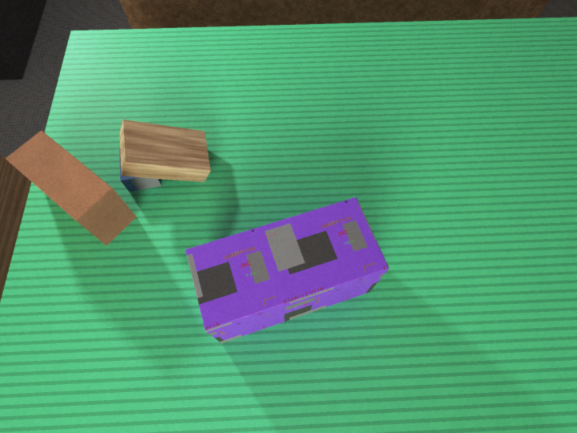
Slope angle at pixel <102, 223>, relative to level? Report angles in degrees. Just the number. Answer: 90
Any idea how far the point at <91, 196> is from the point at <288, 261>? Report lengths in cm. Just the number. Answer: 21.9
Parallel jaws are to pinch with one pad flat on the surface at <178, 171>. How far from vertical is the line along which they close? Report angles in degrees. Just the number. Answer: 89
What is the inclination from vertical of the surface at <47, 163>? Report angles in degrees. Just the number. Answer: 90
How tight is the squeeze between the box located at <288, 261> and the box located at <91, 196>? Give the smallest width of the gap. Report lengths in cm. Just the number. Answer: 11.6
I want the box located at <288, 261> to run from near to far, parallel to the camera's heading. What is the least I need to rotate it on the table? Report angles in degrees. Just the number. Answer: 71
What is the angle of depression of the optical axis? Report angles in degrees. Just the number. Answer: 66
